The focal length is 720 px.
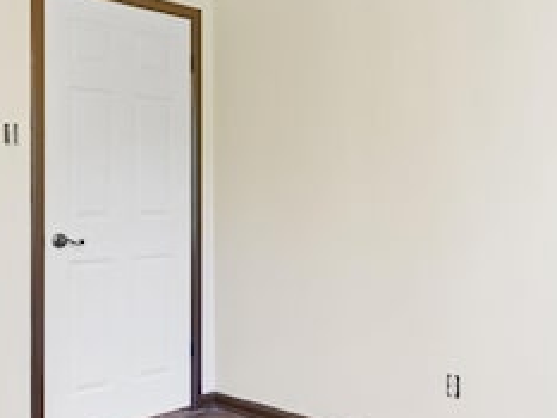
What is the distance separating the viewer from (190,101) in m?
4.04

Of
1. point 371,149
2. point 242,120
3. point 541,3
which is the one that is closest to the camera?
point 541,3

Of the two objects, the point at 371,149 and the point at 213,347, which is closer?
the point at 371,149

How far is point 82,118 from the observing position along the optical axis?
3.61m

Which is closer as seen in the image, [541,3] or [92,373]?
[541,3]

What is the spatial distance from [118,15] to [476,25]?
1846mm

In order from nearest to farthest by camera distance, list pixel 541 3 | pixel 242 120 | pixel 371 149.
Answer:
pixel 541 3
pixel 371 149
pixel 242 120

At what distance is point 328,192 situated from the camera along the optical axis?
11.4 feet

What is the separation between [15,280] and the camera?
339 cm

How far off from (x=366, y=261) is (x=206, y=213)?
1162mm

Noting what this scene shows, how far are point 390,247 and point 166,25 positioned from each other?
1758 mm

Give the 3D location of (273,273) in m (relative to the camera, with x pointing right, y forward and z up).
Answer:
(-0.01, 3.77, -0.34)

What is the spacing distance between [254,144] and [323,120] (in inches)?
20.6

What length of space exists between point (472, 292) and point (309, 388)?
3.62 feet

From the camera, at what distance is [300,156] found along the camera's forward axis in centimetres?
362

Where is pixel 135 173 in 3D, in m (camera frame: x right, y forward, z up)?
(-0.73, 3.81, 0.19)

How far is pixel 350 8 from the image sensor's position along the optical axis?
11.1ft

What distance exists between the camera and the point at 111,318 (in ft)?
12.3

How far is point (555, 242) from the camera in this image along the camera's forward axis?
2594mm

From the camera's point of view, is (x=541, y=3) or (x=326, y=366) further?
(x=326, y=366)

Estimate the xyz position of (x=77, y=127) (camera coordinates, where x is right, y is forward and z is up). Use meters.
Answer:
(-0.95, 3.59, 0.39)

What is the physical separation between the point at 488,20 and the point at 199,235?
6.61 ft

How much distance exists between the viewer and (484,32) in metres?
2.82
